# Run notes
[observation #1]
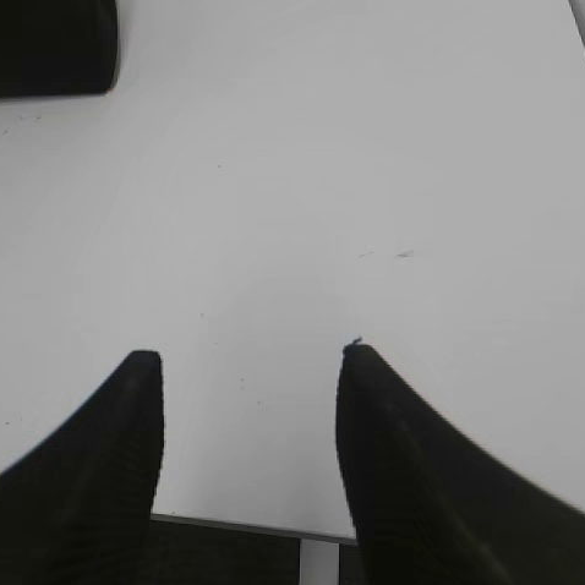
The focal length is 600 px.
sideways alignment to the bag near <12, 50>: 16.1 centimeters to the left
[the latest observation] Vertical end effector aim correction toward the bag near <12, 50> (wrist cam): up
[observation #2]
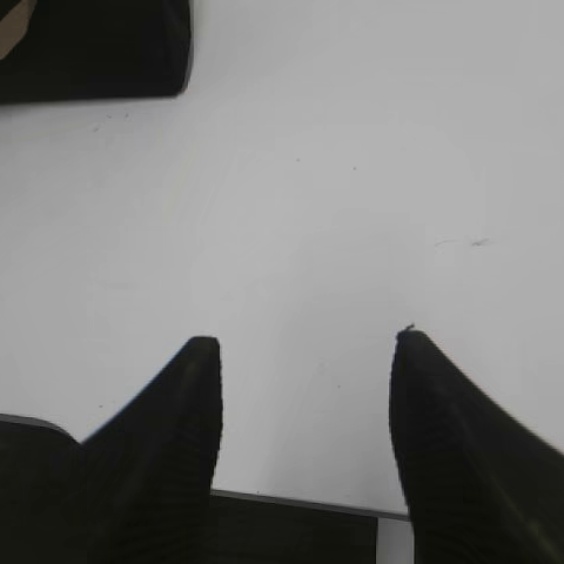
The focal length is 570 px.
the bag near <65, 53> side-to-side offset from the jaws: 17.2 centimeters to the left
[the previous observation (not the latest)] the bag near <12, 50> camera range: 42.1 centimeters
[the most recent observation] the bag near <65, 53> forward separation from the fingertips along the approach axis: 35.6 centimeters
